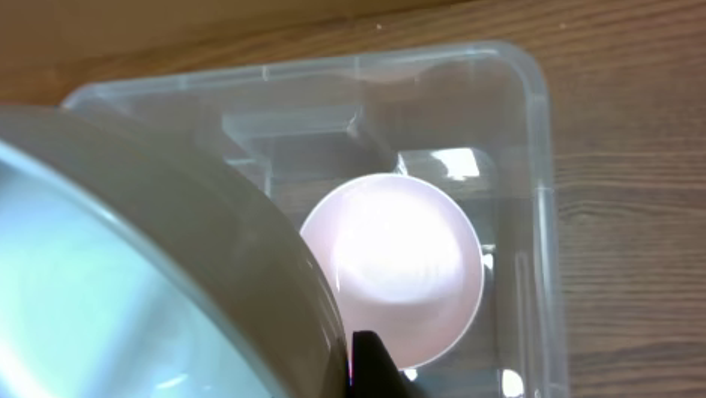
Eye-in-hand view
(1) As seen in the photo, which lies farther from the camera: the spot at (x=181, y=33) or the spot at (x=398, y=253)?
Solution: The spot at (x=181, y=33).
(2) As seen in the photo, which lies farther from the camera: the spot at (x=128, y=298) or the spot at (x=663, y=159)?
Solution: The spot at (x=663, y=159).
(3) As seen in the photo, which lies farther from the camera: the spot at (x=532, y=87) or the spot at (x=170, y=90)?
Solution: The spot at (x=170, y=90).
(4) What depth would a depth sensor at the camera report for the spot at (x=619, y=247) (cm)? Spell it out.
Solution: Thirty-three centimetres.
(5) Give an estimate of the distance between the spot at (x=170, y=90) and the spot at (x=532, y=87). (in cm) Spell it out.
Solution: Nineteen centimetres.
